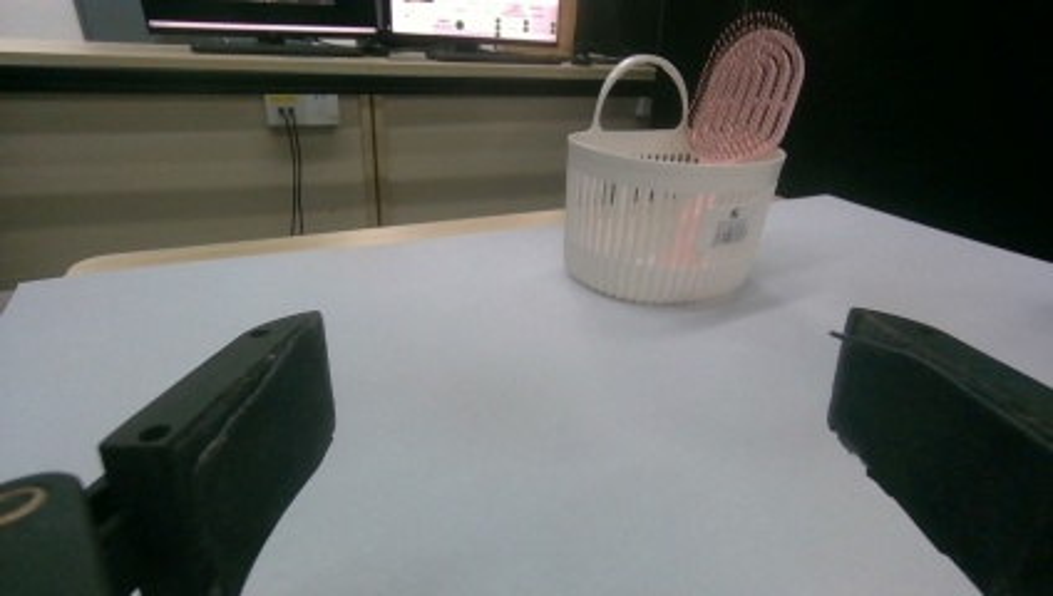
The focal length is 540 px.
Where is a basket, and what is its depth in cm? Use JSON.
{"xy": [666, 212], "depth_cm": 34.0}
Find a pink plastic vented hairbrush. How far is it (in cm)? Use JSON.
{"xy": [741, 83], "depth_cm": 38.3}
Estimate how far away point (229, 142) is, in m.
1.276
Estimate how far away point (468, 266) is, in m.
0.413
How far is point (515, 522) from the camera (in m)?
0.205
